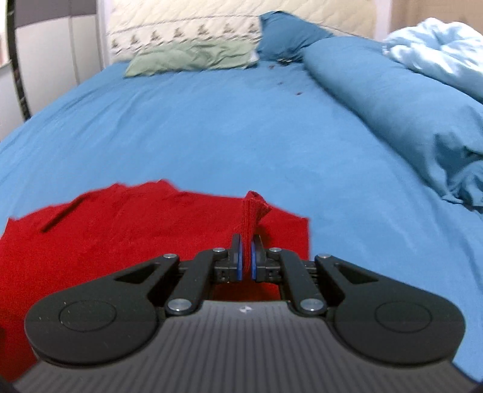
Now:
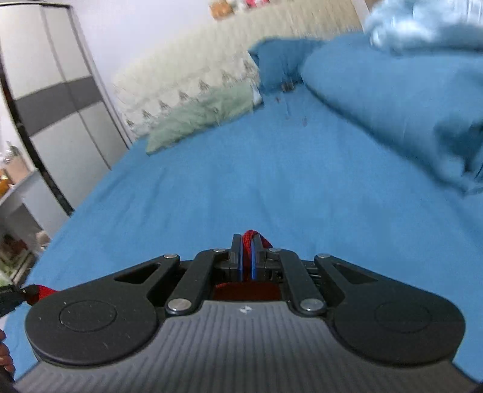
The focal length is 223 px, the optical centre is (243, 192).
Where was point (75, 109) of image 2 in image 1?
[68, 13]
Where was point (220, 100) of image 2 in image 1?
[217, 48]
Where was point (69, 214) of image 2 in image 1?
[26, 119]
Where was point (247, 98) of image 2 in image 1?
[244, 55]
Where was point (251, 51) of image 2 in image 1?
[261, 16]
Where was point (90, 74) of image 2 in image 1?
out of view
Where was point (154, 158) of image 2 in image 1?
[130, 82]
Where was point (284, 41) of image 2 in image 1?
[298, 20]
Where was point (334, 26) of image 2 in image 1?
[348, 28]
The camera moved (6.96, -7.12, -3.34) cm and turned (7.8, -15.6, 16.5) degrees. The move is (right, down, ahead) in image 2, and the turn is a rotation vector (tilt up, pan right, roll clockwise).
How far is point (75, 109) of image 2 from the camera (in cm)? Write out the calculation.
Same point in image 1: (68, 13)
Lens distortion: too large to triangulate
Estimated depth ≈ 117.0 cm
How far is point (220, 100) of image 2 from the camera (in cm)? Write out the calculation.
Same point in image 1: (217, 48)
Lens distortion: too large to triangulate
Estimated depth ≈ 96.8 cm
